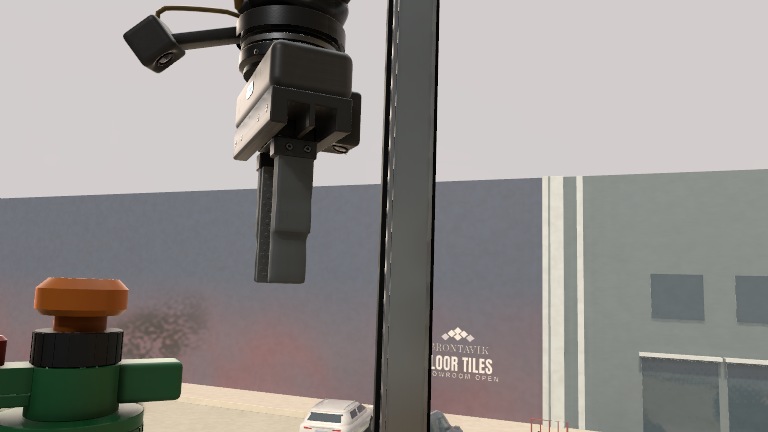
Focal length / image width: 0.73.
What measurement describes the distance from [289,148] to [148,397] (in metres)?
0.152

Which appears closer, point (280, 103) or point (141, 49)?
point (280, 103)

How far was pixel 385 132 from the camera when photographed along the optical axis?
69.5 cm

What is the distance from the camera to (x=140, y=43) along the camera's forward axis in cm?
33.8

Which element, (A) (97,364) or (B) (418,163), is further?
(B) (418,163)

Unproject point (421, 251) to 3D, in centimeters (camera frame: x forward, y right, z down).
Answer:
(67.6, 4.5, 4.2)

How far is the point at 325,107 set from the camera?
1.033ft

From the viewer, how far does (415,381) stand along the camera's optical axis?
2.155 feet

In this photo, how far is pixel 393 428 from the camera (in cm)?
64.6

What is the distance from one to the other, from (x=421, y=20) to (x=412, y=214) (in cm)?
24.5

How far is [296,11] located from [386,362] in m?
0.436

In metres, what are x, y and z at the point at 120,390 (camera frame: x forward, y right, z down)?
(0.284, -0.132, 0.087)

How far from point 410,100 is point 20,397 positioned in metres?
0.528

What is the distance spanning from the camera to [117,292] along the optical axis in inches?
11.13

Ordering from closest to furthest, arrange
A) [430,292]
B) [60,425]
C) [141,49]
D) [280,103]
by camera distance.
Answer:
1. [60,425]
2. [280,103]
3. [141,49]
4. [430,292]

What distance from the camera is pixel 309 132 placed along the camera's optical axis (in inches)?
13.27

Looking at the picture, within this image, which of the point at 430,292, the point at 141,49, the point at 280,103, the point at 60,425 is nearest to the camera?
the point at 60,425

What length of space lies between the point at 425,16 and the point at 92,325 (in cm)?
56.4

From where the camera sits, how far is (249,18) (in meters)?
0.340

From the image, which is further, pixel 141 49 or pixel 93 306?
pixel 141 49

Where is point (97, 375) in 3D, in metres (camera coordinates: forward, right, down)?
(0.272, -0.137, 0.076)

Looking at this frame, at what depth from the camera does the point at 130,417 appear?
0.902 ft

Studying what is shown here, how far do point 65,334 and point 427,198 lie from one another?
0.471m
